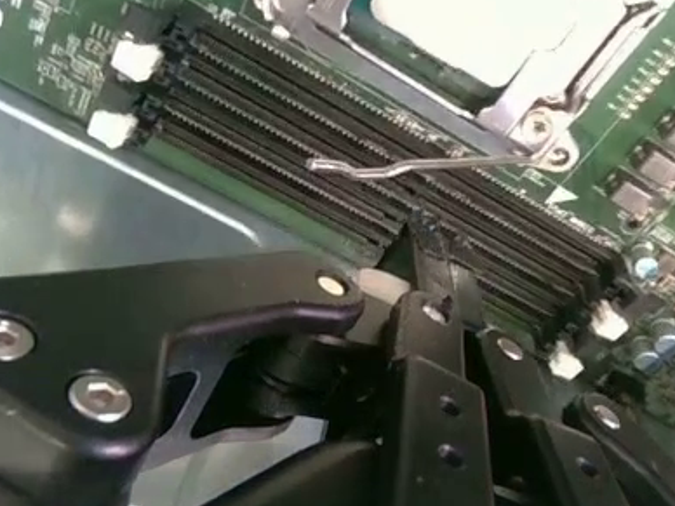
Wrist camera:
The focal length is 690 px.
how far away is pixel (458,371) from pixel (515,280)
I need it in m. I'd say 0.110 meters.
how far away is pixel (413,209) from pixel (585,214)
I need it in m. I'd say 0.050 meters.
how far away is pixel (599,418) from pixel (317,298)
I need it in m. I'd say 0.051 meters.
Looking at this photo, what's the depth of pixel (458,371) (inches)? That's 4.1 inches.
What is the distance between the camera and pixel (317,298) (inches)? Pixel (317,298) sits about 4.1 inches away.
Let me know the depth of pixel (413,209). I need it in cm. It's about 19.9 centimeters away.
